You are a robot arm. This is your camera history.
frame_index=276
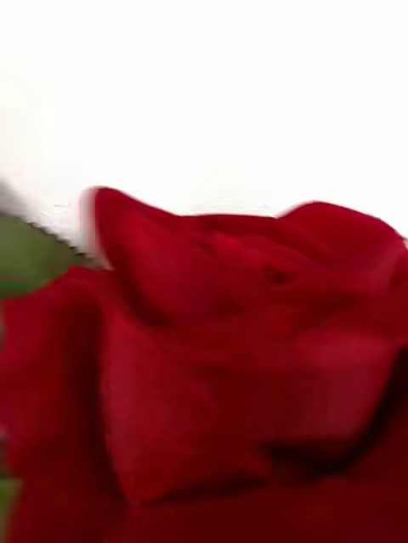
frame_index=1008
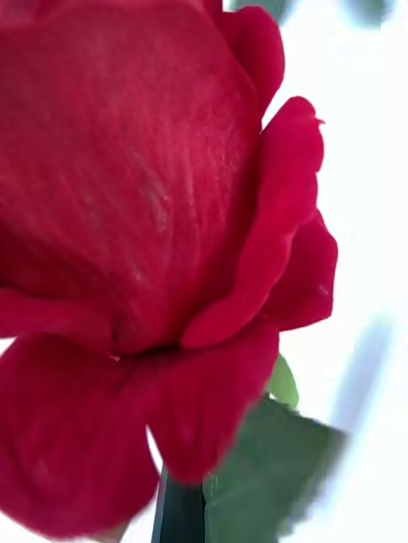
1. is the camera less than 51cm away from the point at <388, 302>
Yes.
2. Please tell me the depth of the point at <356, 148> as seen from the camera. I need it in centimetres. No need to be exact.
19cm.
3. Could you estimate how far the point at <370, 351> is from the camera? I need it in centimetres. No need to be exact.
22cm.
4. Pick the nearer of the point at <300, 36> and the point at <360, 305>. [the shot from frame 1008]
The point at <300, 36>.
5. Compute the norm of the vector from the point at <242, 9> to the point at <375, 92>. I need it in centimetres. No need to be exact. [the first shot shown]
4cm.
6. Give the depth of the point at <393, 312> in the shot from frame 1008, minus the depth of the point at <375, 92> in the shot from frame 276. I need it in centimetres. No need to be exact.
13cm.
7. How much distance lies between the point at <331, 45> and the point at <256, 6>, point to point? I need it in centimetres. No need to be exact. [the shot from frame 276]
2cm.
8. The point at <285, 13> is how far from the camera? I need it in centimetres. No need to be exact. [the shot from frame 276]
8cm.
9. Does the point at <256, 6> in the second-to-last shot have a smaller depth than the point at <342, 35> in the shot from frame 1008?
Yes.
